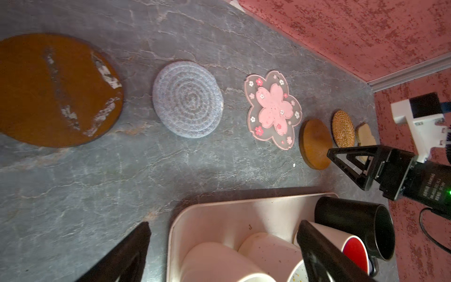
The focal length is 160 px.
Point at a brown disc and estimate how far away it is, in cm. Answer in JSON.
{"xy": [61, 103], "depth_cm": 15.9}
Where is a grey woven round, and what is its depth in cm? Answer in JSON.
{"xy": [188, 102], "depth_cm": 22.9}
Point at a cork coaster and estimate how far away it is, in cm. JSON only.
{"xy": [343, 133], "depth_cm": 42.8}
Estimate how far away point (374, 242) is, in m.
0.247
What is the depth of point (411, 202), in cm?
52.2
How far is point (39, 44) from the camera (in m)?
0.157
